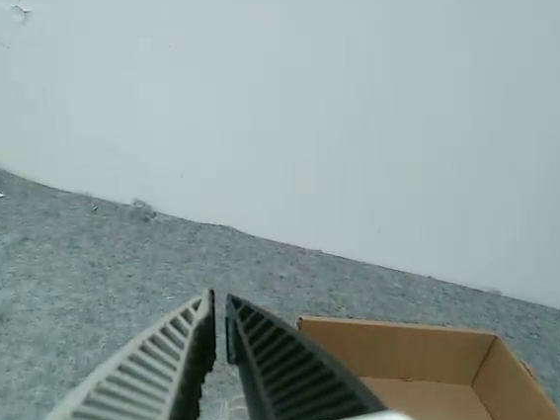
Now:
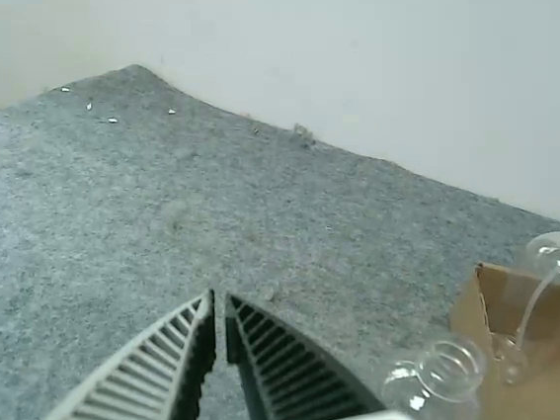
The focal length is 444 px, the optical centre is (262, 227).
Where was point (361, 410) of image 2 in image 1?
on the gripper
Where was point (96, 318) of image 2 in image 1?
out of view
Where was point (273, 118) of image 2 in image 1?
[114, 193]
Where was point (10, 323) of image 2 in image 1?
out of view
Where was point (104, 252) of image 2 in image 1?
out of view
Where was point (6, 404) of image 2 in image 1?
out of view
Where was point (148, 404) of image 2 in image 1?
on the gripper
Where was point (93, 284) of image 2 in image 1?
out of view
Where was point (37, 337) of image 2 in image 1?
out of view
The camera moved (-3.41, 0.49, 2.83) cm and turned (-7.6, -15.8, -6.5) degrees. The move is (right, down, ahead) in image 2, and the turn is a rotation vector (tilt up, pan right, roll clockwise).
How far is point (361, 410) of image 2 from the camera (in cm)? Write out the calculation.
Match in image 1: it moves with the camera, so can't triangulate
Depth ≈ 8.2 cm
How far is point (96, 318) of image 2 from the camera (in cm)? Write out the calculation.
Match in image 1: out of view, so can't triangulate
Depth ≈ 32.2 cm
